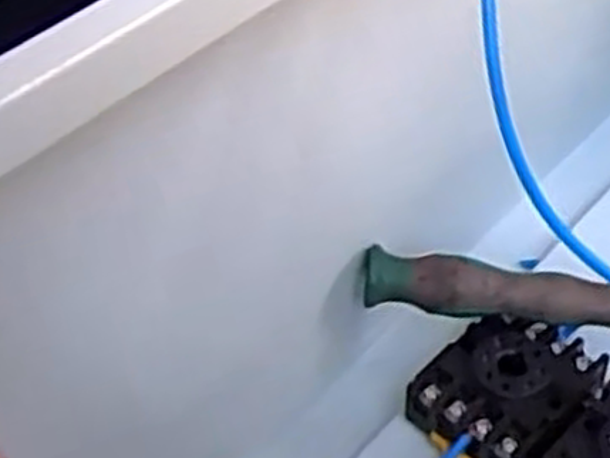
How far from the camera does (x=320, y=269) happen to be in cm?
32.2

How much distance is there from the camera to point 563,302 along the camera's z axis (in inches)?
12.64

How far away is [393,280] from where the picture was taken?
32.1cm

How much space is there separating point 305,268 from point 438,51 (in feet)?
0.247

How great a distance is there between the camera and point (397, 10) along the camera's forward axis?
27.6 cm

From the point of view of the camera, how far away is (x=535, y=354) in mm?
320

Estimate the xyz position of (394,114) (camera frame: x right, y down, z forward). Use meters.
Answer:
(0.026, -0.033, 0.304)

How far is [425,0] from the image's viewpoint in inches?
11.02

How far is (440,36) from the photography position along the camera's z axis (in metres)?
0.293

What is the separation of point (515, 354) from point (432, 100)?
8.2cm

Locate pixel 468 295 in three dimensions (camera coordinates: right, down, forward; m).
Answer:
(0.050, 0.020, 0.319)

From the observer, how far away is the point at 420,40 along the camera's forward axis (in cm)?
28.9

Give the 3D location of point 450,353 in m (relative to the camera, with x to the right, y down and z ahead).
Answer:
(0.045, 0.039, 0.324)

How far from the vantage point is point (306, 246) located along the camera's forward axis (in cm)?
31.2
